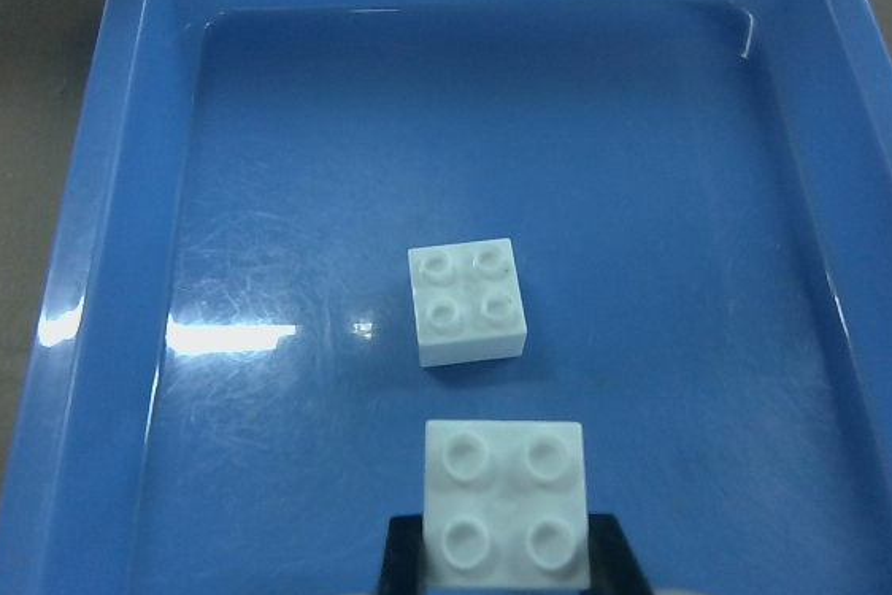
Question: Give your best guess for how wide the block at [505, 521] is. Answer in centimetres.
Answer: That'd be about 3.2 centimeters.

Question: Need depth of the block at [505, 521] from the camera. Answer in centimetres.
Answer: About 14.4 centimeters.

